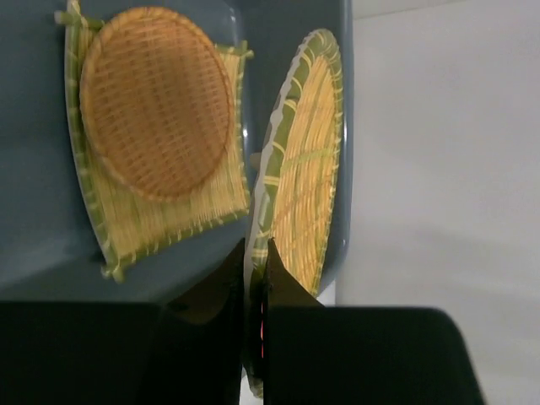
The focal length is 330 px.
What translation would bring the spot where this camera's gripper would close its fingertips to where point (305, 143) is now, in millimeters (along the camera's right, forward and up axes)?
(25, 30, 51)

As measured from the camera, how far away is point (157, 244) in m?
0.330

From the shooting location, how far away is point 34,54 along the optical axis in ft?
0.766

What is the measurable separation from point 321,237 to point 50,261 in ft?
0.695

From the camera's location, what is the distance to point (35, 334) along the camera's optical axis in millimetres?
32

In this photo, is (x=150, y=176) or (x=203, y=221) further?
(x=203, y=221)

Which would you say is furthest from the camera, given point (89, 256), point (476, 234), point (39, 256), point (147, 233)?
point (476, 234)

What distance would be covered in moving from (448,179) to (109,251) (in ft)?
2.017

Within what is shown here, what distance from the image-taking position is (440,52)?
595 mm

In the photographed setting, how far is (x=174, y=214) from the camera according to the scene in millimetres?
346

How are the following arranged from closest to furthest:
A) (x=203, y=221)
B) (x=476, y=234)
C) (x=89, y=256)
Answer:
(x=89, y=256)
(x=203, y=221)
(x=476, y=234)

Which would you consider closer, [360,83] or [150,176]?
[150,176]

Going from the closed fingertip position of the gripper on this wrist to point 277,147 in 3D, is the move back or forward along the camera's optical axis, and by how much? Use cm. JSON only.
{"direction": "back", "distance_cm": 4.6}

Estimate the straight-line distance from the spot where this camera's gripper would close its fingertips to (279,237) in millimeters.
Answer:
24

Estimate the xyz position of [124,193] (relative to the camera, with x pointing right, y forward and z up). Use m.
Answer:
(-0.129, 0.293, 0.011)

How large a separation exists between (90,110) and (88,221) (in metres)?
0.092

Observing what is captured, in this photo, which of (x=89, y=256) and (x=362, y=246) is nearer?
(x=89, y=256)

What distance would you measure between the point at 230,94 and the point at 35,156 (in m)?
0.196

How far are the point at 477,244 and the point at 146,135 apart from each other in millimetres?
644

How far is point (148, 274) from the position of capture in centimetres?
33.9

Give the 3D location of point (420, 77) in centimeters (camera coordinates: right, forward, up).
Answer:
(28.6, 62.4, 24.4)

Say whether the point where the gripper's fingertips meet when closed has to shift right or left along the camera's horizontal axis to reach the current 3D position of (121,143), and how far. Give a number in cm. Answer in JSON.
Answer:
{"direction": "left", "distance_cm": 11.6}

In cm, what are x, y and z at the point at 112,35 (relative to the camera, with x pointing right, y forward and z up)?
(-12.1, 25.2, 13.0)

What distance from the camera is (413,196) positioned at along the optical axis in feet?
2.266

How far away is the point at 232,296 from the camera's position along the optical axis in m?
0.084

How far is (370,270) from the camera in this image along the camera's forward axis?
0.790 metres

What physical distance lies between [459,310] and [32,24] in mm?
819
